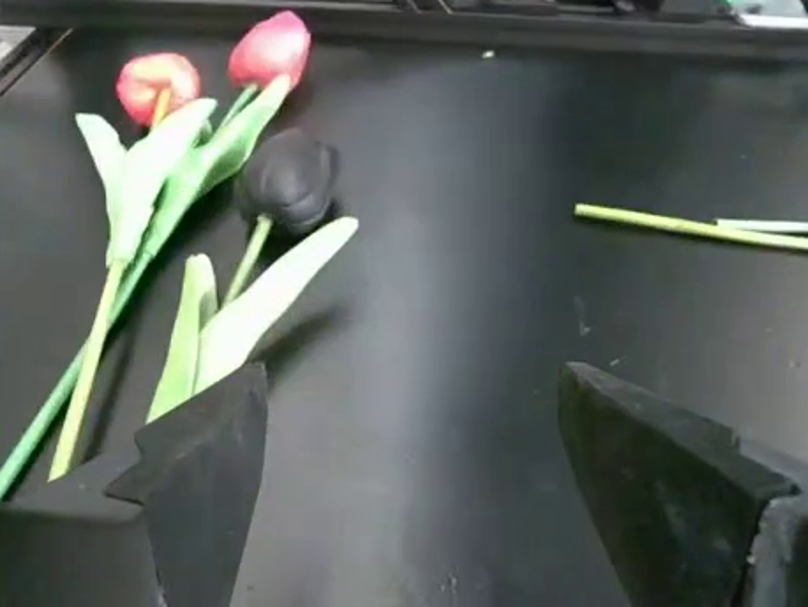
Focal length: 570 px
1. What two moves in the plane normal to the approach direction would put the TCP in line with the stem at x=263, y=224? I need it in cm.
Left 4.7cm, up 0.8cm.
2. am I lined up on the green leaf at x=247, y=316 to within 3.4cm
No.
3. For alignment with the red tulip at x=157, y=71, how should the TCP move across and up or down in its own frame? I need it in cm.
Left 9.4cm, up 5.7cm.
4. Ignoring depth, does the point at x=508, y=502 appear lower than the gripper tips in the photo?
Yes.
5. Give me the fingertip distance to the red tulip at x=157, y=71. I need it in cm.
Around 17.8cm.
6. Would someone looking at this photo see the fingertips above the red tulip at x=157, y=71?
No.
